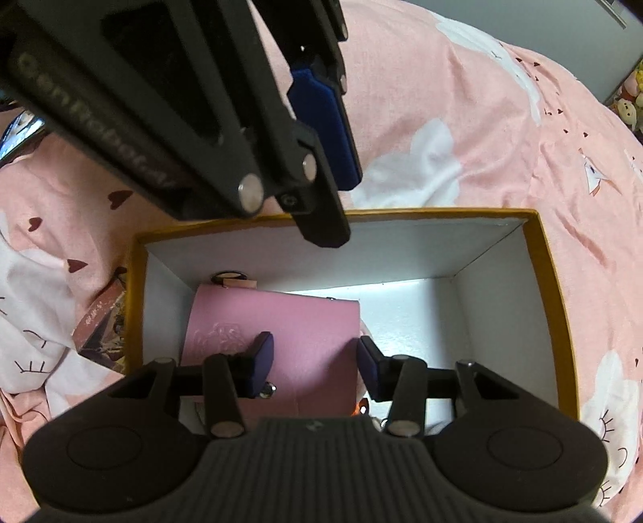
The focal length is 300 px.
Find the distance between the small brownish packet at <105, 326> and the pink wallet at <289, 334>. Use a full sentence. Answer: A string stretched from the small brownish packet at <105, 326> to the pink wallet at <289, 334> would measure 0.12 m.
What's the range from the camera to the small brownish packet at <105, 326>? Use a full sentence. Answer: Looking through the camera, the small brownish packet at <105, 326> is about 0.16 m away.
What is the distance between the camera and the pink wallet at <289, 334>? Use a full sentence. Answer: The range from the camera to the pink wallet at <289, 334> is 0.15 m.
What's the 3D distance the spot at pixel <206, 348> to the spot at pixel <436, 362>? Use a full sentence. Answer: The distance separating the spot at pixel <206, 348> and the spot at pixel <436, 362> is roughly 0.17 m.
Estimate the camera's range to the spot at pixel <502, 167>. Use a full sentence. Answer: The spot at pixel <502, 167> lies at roughly 0.24 m from the camera.
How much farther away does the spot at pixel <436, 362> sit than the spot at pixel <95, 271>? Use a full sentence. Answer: Seen from the camera, the spot at pixel <436, 362> lies further off than the spot at pixel <95, 271> by about 0.07 m.
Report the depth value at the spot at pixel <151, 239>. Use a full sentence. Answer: The depth of the spot at pixel <151, 239> is 0.12 m.
